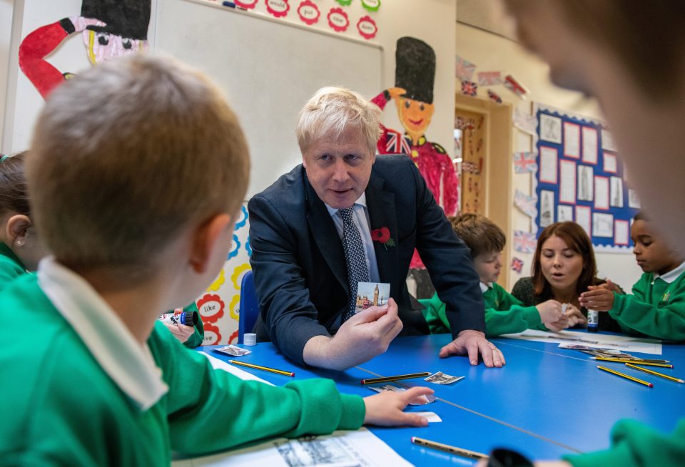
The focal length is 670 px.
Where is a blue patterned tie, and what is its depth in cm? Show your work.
Position in the image: (353, 259)
Edge pixels: (350, 208), (353, 315)
Size in the image = √((353 − 350)² + (315 − 208)²) = 107 px
True size ≈ 25.5 cm
Distance = focal length × true size ÷ size in the image = 670 × 25.5 ÷ 107 = 159.7 cm
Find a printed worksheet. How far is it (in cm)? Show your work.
Position in the image: (591, 341)
Edge pixels: (503, 335), (660, 346)
Size in the image = √((660 − 503)² + (346 − 335)²) = 157 px
True size ≈ 40.2 cm
Distance = focal length × true size ÷ size in the image = 670 × 40.2 ÷ 157 = 171.6 cm
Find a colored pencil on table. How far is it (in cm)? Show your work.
Position in the image: (449, 448)
Edge pixels: (412, 439), (488, 458)
Size in the image = √((488 − 412)² + (458 − 439)²) = 78 px
True size ≈ 10.4 cm
Distance = focal length × true size ÷ size in the image = 670 × 10.4 ÷ 78 = 89.3 cm
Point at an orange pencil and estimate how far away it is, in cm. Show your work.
Position in the image: (262, 368)
Edge pixels: (228, 361), (294, 375)
Size in the image = √((294 − 228)² + (375 − 361)²) = 67 px
True size ≈ 12.1 cm
Distance = focal length × true size ÷ size in the image = 670 × 12.1 ÷ 67 = 121.0 cm
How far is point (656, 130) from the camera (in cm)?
71.1
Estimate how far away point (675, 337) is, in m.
1.698
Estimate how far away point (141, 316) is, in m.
0.743
